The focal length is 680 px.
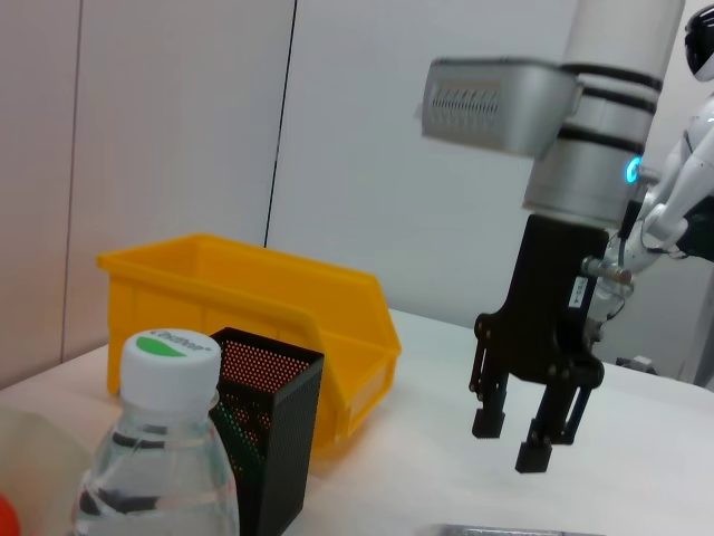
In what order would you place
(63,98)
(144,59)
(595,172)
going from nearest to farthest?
(595,172), (63,98), (144,59)

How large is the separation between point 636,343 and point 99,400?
2200mm

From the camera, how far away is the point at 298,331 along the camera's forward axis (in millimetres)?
474

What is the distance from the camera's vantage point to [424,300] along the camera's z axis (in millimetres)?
930

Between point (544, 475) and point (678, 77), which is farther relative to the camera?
point (678, 77)

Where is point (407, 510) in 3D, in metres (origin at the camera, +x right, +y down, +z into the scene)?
(0.040, 0.165, 0.468)

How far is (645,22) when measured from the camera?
1.084ft

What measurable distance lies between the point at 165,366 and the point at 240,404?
0.534 feet

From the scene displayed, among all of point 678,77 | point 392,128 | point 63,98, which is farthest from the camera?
point 678,77

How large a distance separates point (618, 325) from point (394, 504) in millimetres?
2129

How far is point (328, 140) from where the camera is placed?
3.000 feet

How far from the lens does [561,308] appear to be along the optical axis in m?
0.37

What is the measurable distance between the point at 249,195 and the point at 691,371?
161.9cm

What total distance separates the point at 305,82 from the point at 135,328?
19.30 inches

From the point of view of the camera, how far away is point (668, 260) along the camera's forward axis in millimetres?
2317

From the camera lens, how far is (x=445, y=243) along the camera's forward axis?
2.973 ft

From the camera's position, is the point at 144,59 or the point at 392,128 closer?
the point at 144,59

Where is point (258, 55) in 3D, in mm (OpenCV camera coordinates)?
(-110, -260, 823)

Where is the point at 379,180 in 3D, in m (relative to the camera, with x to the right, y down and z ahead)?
(0.040, -0.122, 0.910)

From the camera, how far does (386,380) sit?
584mm

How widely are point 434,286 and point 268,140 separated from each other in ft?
0.97

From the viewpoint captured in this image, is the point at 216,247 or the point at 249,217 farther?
the point at 249,217

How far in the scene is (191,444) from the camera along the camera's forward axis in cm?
22.4
